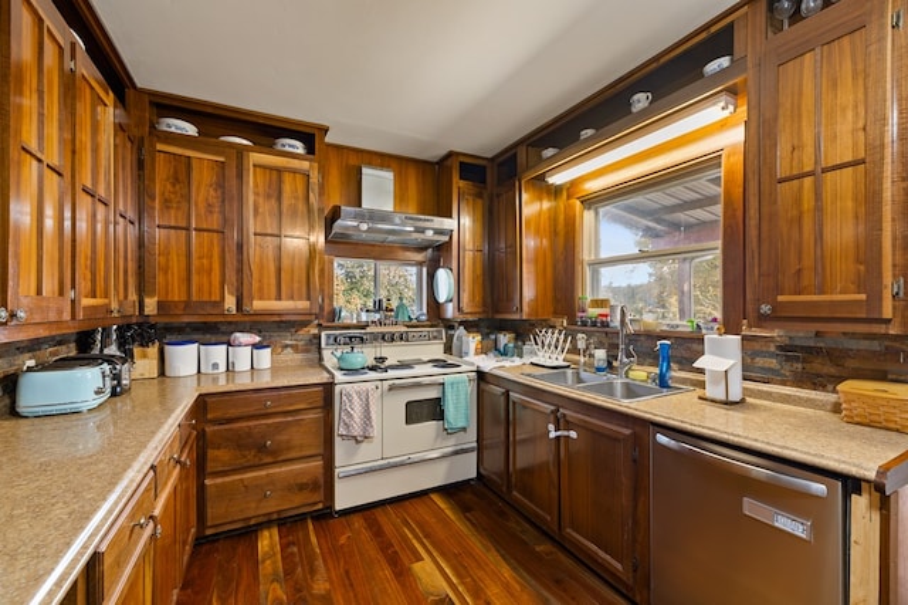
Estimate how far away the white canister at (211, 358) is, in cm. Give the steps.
Edges: (213, 342), (213, 374)
Actual span ≈ 20.3 cm
Span in pixels = 374 − 342 = 32 px
Focal length ≈ 390 px
Distance = focal length × actual span ÷ span in pixels = 390 × 20.3 ÷ 32 = 247.4 cm
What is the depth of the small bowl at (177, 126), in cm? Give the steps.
Edges: (155, 122), (198, 130)
Actual span ≈ 27.3 cm
Span in pixels = √((198 − 155)² + (130 − 122)²) = 44 px
Distance = focal length × actual span ÷ span in pixels = 390 × 27.3 ÷ 44 = 242.0 cm
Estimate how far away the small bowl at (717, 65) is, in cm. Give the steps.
Edges: (702, 72), (732, 57)
Actual span ≈ 15.5 cm
Span in pixels = √((732 − 702)² + (72 − 57)²) = 34 px
Distance = focal length × actual span ÷ span in pixels = 390 × 15.5 ÷ 34 = 177.8 cm
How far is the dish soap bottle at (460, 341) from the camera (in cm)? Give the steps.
Edges: (461, 325), (457, 357)
Actual span ≈ 27.9 cm
Span in pixels = √((461 − 457)² + (357 − 325)²) = 32 px
Distance = focal length × actual span ÷ span in pixels = 390 × 27.9 ÷ 32 = 340.0 cm
